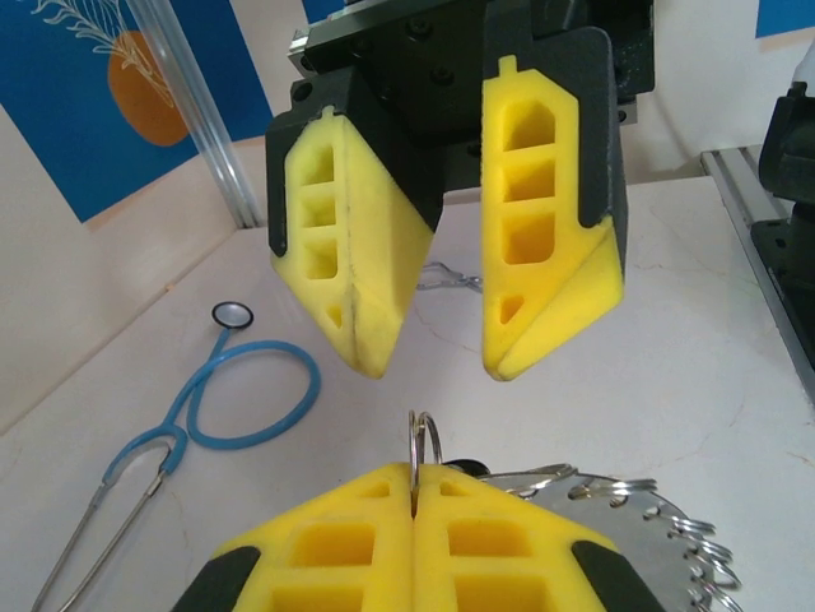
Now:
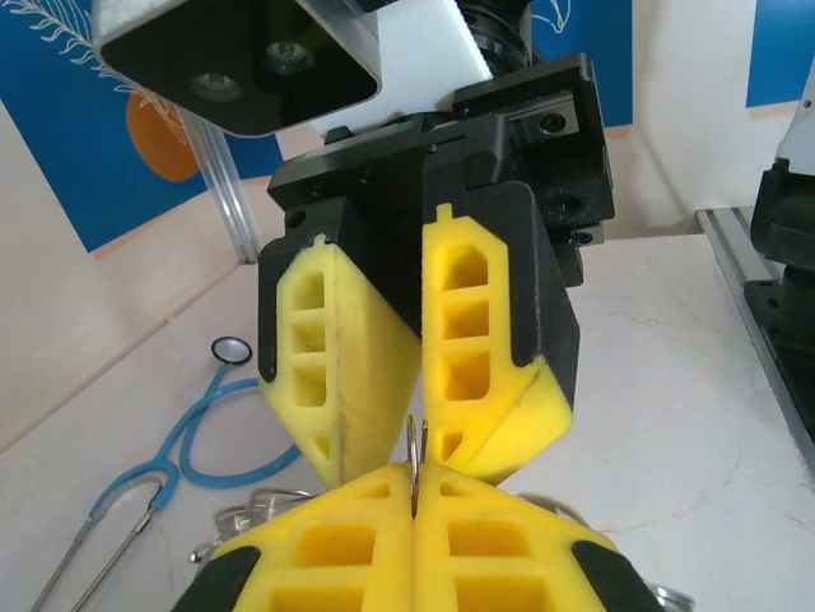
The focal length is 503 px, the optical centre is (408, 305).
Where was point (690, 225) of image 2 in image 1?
[695, 167]
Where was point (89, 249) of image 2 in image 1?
[83, 219]
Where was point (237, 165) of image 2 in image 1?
[227, 126]
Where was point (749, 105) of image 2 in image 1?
[759, 35]
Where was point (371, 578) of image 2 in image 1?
on the gripper
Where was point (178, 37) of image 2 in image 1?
moved
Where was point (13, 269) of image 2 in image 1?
[6, 243]
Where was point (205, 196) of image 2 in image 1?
[197, 161]
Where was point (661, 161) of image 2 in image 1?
[665, 101]
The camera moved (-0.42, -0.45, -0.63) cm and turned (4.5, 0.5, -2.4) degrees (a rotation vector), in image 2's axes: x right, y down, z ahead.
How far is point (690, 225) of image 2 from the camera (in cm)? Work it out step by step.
In image 1: (695, 167)
Lens distortion: small
Without the rotation = (695, 167) rotated by (-4.5, -0.5, 2.4) degrees = (689, 221)
Disparity in y = 221 - 225 = -4 px, too small to triangulate
Depth ≈ 67.6 cm
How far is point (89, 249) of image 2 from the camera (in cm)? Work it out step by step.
In image 1: (83, 219)
Lens distortion: small
Without the rotation = (83, 219) rotated by (-4.5, -0.5, 2.4) degrees = (84, 245)
Disparity in x = 84 - 89 = -5 px, too small to triangulate
Depth ≈ 65.4 cm
